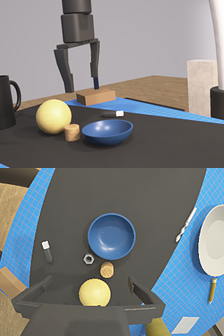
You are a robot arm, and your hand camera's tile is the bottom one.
how far left-right is the cup relative to the hand
Right by 0.147 metres
Is the nut less than 0.2 metres away from the gripper tips or not?
Yes
is the gripper right of the cylinder
No
Would the gripper still be short of the drill bit after advancing 0.033 metres in the direction it points?
Yes
How should I move — left/right, up/down — so the gripper aims at the box at 9,283?
Left by 0.241 metres / down by 0.060 metres
What's the image-vertical offset of the bowl at 111,236 from the gripper's line in the wrist camera?
Up by 0.050 metres
From the wrist camera view, how far is the plug from the fingertips?
0.136 metres
Q: in the end effector's frame, how should the end effector translate to align with the drill bit?
Right by 0.196 metres / up by 0.090 metres
